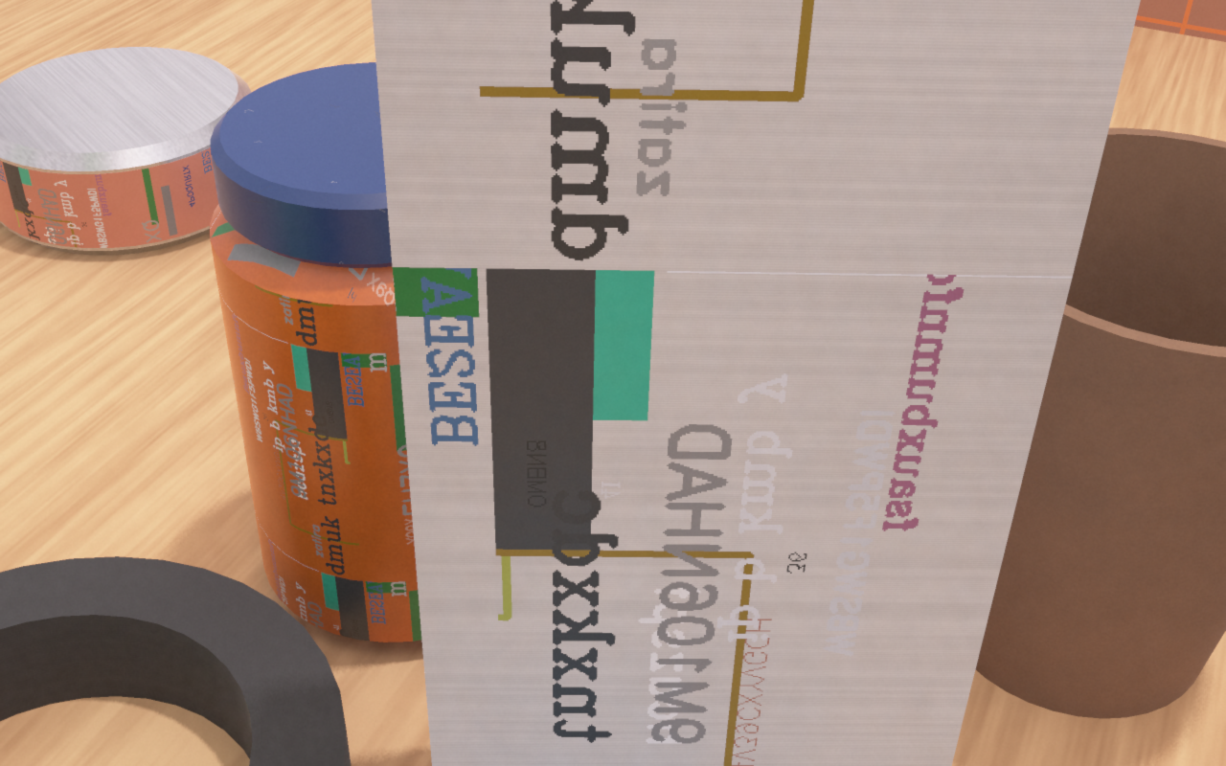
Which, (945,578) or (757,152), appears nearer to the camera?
(757,152)

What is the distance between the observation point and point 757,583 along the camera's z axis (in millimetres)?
174

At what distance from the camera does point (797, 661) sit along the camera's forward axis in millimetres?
182

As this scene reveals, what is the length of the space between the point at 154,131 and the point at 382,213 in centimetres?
21.4

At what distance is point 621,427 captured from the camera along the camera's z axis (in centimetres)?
16.0

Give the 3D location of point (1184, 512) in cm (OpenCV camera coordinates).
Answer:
(10.2, 2.3, 25.9)

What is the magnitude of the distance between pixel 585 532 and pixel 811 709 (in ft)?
0.140

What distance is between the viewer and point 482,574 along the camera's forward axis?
0.567 ft

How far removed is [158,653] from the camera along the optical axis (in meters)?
0.292

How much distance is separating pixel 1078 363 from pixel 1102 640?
69 mm

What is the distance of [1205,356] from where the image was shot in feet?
0.770

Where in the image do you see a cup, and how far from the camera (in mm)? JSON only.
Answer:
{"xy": [1126, 451], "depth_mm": 253}

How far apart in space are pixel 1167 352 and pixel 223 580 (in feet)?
0.612

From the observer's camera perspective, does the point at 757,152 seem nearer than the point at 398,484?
Yes

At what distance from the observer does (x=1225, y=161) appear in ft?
0.971

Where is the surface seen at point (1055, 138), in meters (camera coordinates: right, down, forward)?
(0.043, -0.024, 0.140)

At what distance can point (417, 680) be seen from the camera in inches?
12.13

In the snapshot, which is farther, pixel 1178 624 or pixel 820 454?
pixel 1178 624
